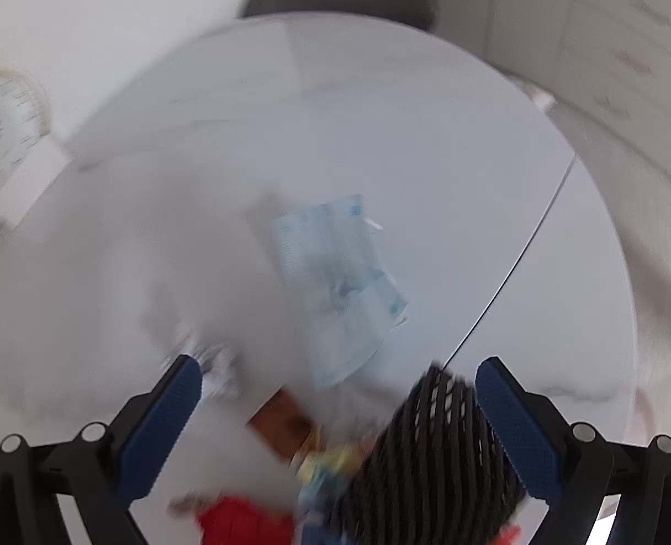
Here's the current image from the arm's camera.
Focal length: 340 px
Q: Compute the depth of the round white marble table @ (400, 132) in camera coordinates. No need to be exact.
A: About 35 centimetres.
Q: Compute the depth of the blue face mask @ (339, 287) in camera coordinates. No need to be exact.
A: About 29 centimetres.
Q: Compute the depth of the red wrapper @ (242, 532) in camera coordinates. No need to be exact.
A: About 17 centimetres.
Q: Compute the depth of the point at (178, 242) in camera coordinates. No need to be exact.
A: About 33 centimetres.
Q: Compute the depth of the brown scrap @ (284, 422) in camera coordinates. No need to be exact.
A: About 23 centimetres.
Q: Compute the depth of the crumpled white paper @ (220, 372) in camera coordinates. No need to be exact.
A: About 27 centimetres.
